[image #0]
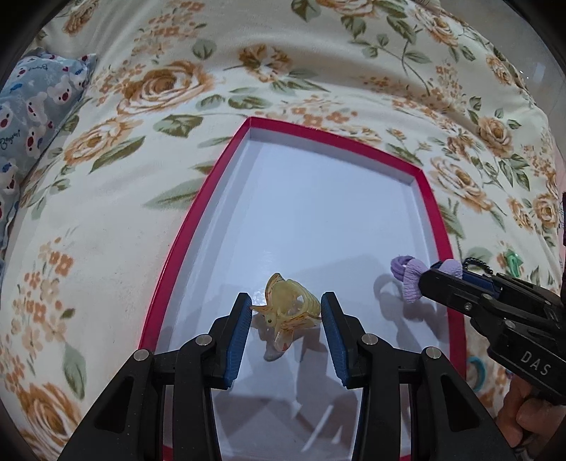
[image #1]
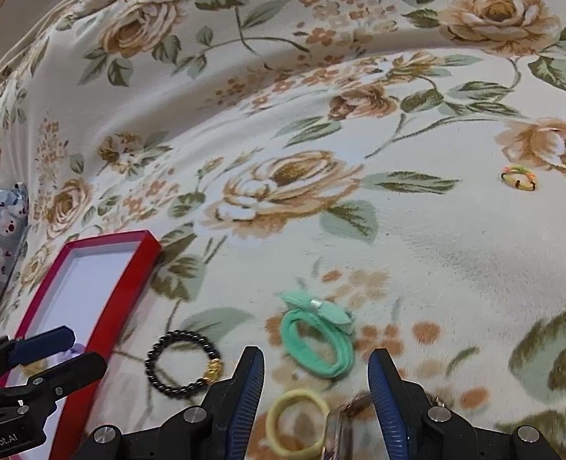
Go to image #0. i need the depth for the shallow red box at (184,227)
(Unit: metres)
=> 0.125 m
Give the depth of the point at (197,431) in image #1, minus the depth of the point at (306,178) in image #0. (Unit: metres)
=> -0.140 m
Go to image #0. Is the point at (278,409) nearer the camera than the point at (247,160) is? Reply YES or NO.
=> YES
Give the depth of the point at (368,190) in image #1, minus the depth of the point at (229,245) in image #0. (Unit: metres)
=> 0.082 m
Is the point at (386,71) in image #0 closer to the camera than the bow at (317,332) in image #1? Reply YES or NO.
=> NO
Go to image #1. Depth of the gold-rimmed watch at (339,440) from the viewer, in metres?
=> 0.120 m
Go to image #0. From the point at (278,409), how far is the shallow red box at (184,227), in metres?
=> 0.126 m
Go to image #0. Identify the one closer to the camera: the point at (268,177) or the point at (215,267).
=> The point at (215,267)
